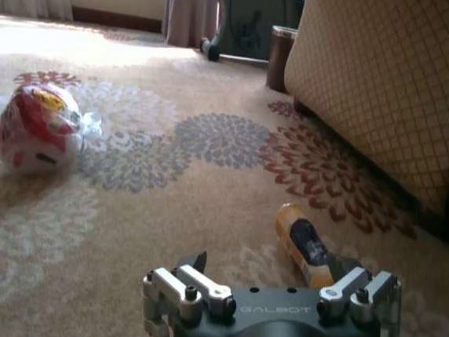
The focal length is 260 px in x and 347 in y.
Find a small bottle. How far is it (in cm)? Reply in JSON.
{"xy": [299, 238], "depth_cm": 46.0}
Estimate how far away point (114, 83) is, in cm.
111.0
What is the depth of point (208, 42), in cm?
195.7
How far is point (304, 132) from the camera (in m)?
1.015
